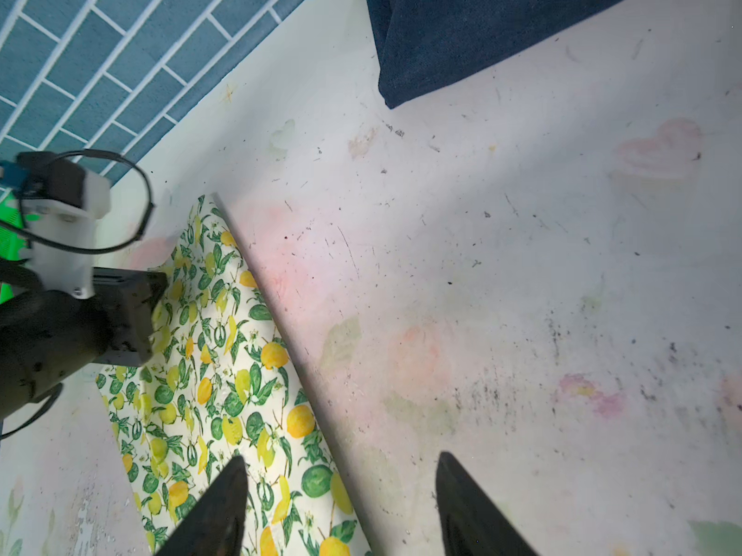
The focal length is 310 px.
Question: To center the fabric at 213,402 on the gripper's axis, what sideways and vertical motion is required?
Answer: 4.5 in left / 5.3 in down

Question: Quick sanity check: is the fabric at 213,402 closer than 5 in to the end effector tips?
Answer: no

